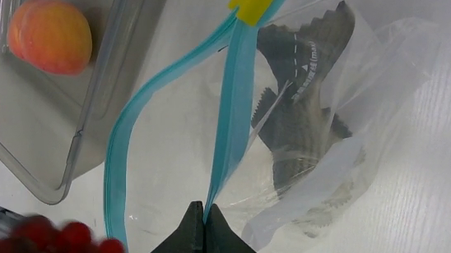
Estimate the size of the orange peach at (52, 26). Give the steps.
Real span ≈ 6.8 cm
Edges: (42, 69), (59, 2)
Apparent span = √((59 - 42)² + (69 - 2)²) = 69 px
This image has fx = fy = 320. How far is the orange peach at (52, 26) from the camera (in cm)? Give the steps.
Distance = focal length × real span / apparent span = 320 × 6.8 / 69 = 31.5 cm
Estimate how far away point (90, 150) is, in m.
0.387
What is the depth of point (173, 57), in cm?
32.0
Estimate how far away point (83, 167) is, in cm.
37.2
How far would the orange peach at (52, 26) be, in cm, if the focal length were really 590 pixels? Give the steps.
Distance = focal length × real span / apparent span = 590 × 6.8 / 69 = 58.1 cm
